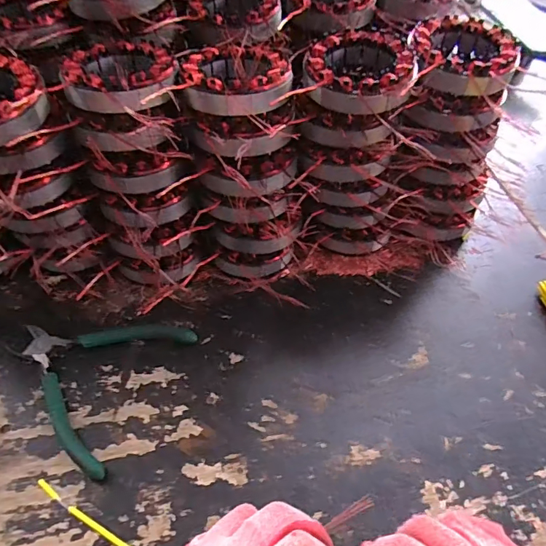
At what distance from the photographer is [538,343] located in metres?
0.411

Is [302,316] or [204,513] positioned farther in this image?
[302,316]

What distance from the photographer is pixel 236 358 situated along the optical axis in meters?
0.396

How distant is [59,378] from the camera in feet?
1.226

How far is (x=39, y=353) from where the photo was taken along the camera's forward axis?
38.2cm

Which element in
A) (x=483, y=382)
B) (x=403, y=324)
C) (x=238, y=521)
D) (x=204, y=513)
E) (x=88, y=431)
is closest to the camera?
(x=238, y=521)

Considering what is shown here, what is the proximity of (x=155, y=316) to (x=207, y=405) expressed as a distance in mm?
103

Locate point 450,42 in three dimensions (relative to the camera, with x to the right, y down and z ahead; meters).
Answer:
(0.156, -0.203, 0.402)

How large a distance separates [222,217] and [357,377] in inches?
7.12

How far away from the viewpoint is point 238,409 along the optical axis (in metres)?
0.364

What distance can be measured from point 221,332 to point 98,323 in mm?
111

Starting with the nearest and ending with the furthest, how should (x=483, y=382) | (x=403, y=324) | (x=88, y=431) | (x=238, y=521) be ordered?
(x=238, y=521), (x=88, y=431), (x=483, y=382), (x=403, y=324)

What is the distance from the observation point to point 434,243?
477mm

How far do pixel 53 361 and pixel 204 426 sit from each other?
0.140 m

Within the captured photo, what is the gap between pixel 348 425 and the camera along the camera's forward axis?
357 millimetres

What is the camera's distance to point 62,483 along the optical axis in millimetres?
321

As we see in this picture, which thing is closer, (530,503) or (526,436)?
(530,503)

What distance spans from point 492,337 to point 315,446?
0.195 metres

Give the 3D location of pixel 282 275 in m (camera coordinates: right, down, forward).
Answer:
(0.010, 0.003, 0.460)

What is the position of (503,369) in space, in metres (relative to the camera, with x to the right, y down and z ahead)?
(0.198, 0.083, 0.393)

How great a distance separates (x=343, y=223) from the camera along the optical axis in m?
0.445

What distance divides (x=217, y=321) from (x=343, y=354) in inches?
4.62
